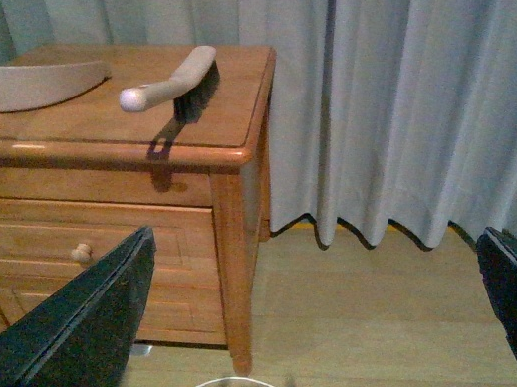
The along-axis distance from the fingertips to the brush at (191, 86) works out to 37.8 cm.
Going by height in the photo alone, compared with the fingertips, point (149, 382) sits lower.
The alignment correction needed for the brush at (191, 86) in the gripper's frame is 11.6 cm to the left and 10.0 cm down.
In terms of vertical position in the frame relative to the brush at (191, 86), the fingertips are further down.
